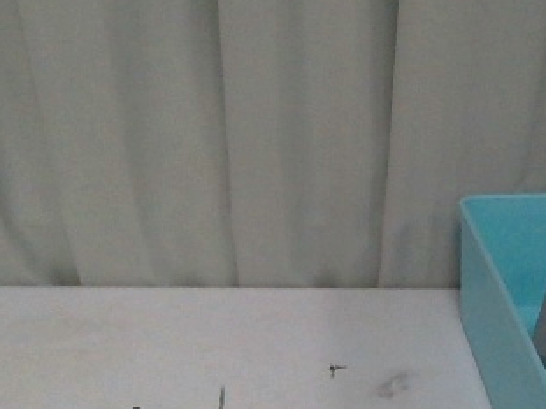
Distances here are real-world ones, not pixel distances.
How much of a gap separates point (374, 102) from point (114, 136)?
189mm

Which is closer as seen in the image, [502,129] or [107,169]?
[502,129]

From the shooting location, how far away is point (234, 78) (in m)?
0.499

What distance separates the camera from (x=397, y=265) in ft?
1.906

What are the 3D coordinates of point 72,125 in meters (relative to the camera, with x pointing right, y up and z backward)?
(-0.140, 0.055, -0.525)

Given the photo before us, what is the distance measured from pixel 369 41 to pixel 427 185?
0.118 meters

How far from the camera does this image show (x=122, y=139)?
0.529 meters

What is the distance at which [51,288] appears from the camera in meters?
0.624

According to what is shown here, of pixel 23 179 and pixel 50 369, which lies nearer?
pixel 50 369

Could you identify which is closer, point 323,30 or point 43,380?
point 323,30

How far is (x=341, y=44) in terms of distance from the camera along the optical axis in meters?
0.487

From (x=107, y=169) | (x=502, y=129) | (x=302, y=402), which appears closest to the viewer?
(x=302, y=402)

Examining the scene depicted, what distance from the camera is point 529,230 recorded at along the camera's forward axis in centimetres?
52.0

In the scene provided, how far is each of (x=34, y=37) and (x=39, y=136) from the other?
82 mm

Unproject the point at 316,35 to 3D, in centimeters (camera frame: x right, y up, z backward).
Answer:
(3.1, 11.3, -48.6)

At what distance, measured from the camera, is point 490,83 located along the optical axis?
1.599 ft

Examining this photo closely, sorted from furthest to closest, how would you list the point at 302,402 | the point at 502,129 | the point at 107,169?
the point at 107,169, the point at 502,129, the point at 302,402

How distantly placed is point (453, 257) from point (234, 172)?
0.192m

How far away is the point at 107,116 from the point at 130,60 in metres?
0.044

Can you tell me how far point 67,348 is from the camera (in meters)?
0.548

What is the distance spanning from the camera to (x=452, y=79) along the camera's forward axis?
0.485 meters

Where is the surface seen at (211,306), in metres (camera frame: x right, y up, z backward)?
(-0.050, -0.085, -0.585)
